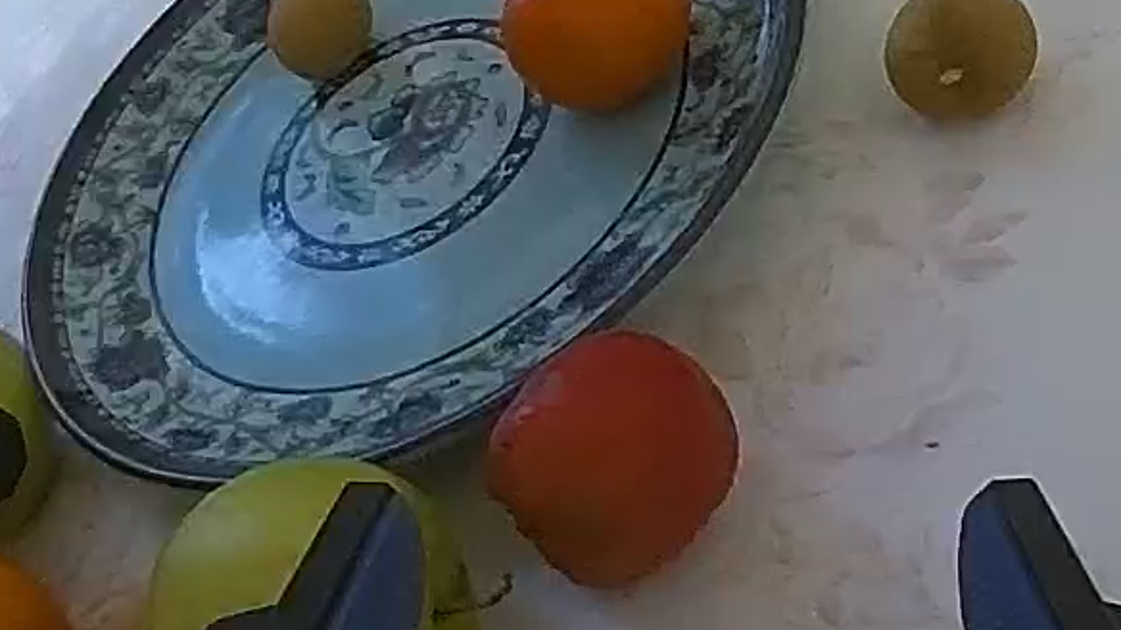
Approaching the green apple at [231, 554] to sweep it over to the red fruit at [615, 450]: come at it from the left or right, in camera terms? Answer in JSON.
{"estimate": "left"}
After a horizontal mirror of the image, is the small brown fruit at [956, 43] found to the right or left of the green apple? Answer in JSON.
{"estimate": "left"}
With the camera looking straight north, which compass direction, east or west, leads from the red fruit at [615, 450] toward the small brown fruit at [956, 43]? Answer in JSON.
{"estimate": "east"}
